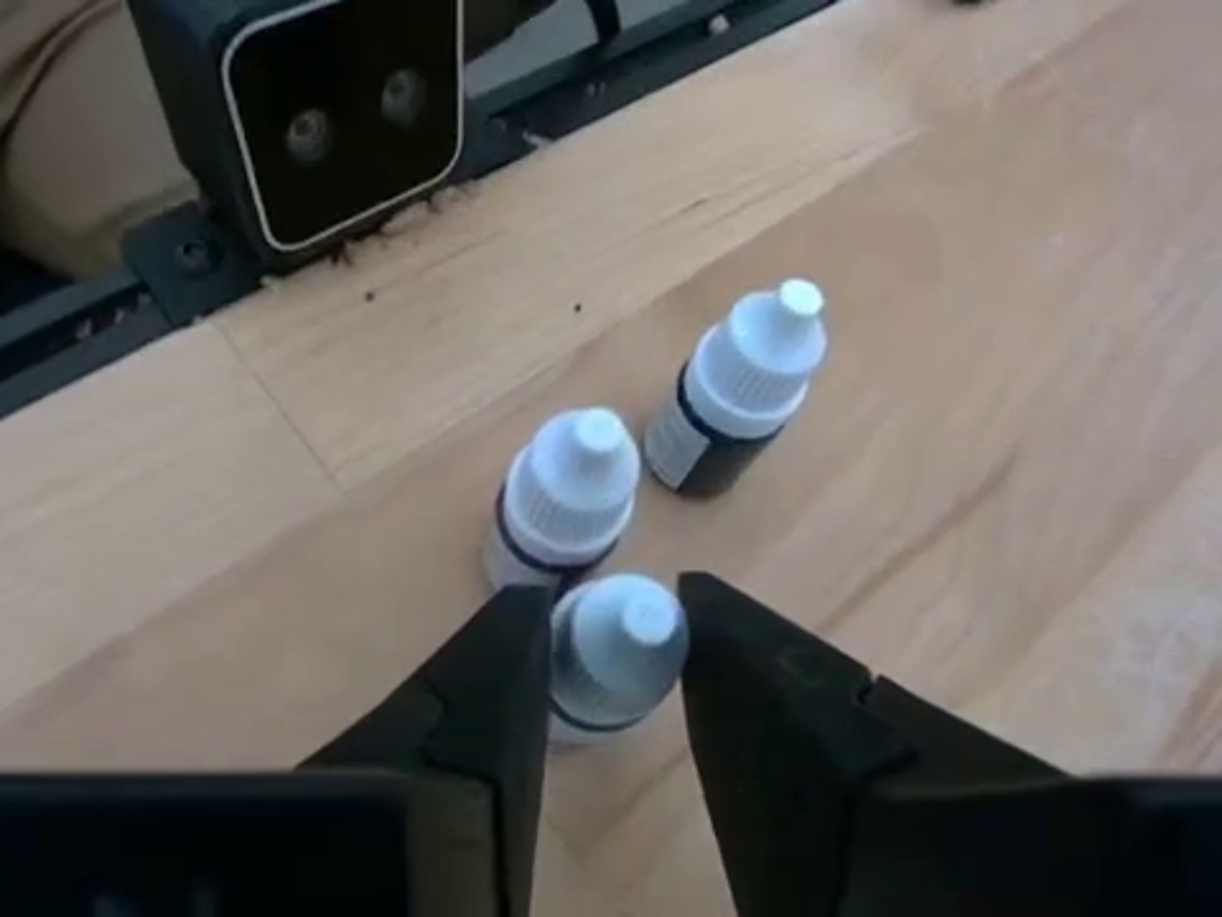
- Give me the width of the white cap at (759,355), please. [cm]
= 1.6
- which one is more distant the white cap at (759,355) or the small white-capped dropper bottle at (617,615)
= white cap
- How long is it, the white cap at (759,355)? [cm]
= 2.5
